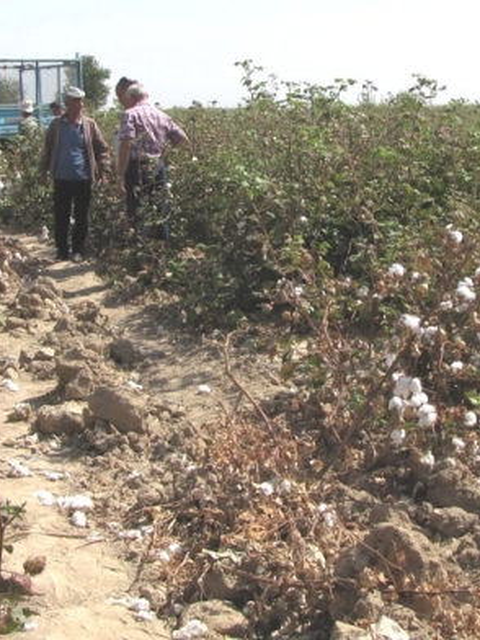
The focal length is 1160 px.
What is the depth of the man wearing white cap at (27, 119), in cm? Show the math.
Endpoints: (30, 99), (27, 135)
True size ≈ 39.1 cm
Size in pixels = √((30 − 27)² + (135 − 99)²) = 36 px
Distance = focal length × true size / size in pixels = 1160 × 39.1 / 36 = 1259.9 cm
